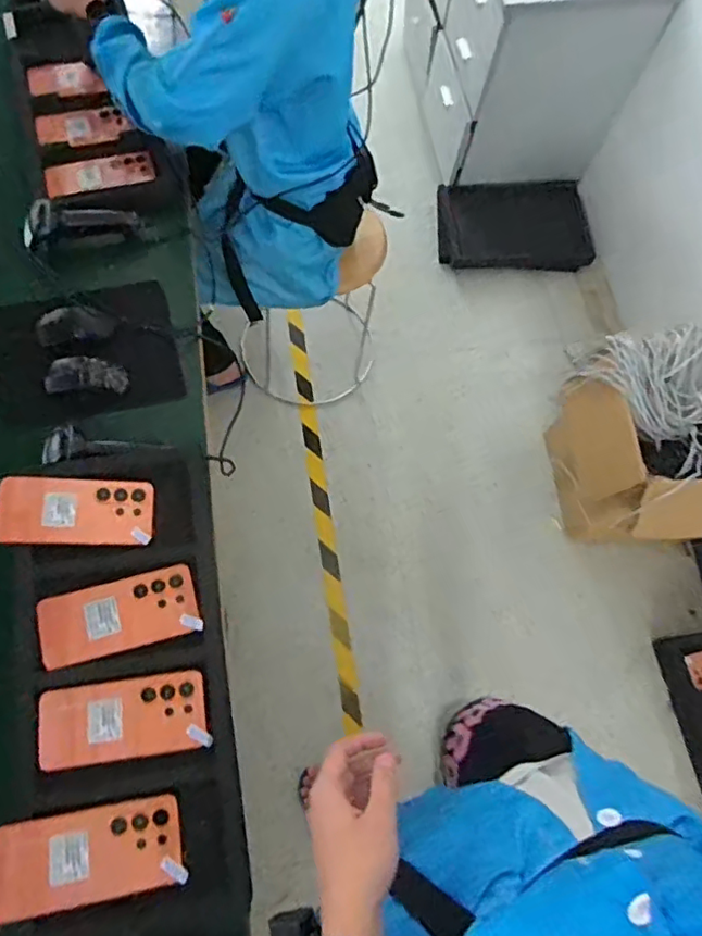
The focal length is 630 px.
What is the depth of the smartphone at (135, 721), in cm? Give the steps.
Opposite edges: (36, 733), (206, 708)
Actual size across the view ≈ 18.2 cm
Size in pixels = √((206 - 36)² + (733 - 708)²) = 172 px
Depth = focal length × actual size / size in pixels = 630 × 18.2 / 172 = 66.7 cm
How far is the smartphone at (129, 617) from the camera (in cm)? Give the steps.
Opposite edges: (37, 636), (196, 594)
Actual size across the view ≈ 18.5 cm
Size in pixels = √((196 - 37)² + (636 - 594)²) = 164 px
Depth = focal length × actual size / size in pixels = 630 × 18.5 / 164 = 71.1 cm
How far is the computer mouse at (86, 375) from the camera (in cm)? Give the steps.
Opposite edges: (43, 379), (129, 379)
Actual size across the view ≈ 12.1 cm
Size in pixels = 129 - 43 = 86 px
Depth = focal length × actual size / size in pixels = 630 × 12.1 / 86 = 88.6 cm
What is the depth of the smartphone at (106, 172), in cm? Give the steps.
Opposite edges: (45, 184), (154, 165)
Actual size across the view ≈ 18.4 cm
Size in pixels = √((154 - 45)² + (184 - 165)²) = 111 px
Depth = focal length × actual size / size in pixels = 630 × 18.4 / 111 = 104.4 cm
